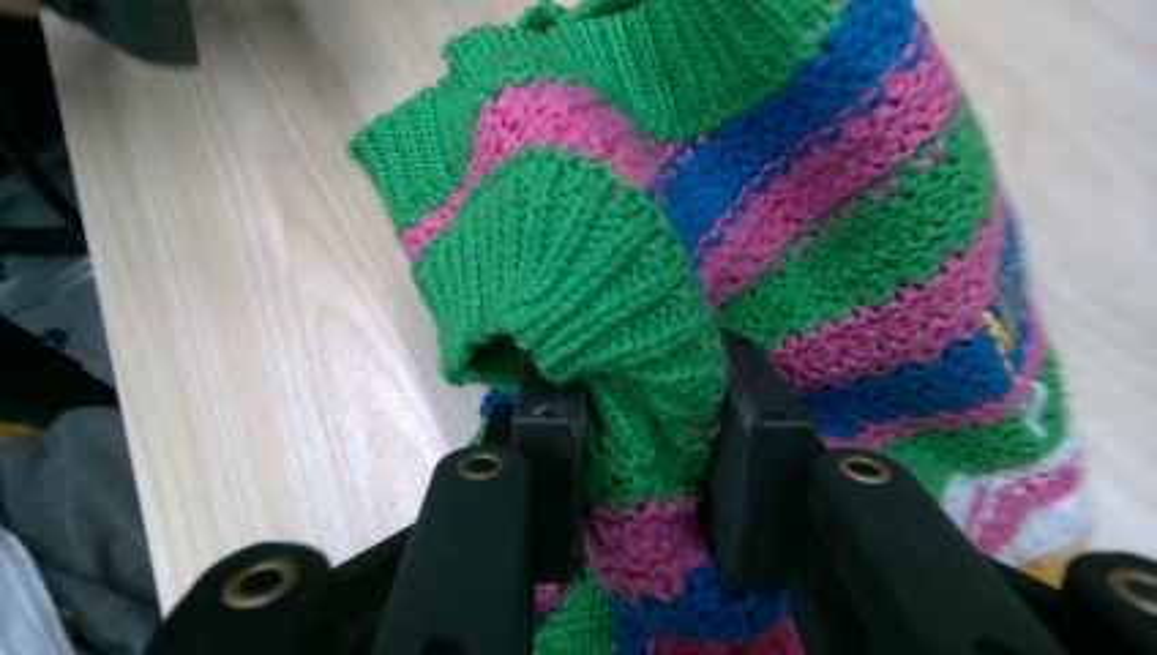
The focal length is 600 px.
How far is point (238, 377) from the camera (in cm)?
17.1
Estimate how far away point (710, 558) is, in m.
0.086
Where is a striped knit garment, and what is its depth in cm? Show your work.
Pixel: (678, 170)
Edge pixels: (502, 389), (1008, 201)
Size in the image = √((1008 − 502)² + (389 − 201)²) = 540 px
True size ≈ 7.9 cm
Depth = focal length × true size / size in the image = 600 × 7.9 / 540 = 8.8 cm
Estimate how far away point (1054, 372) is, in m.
0.106
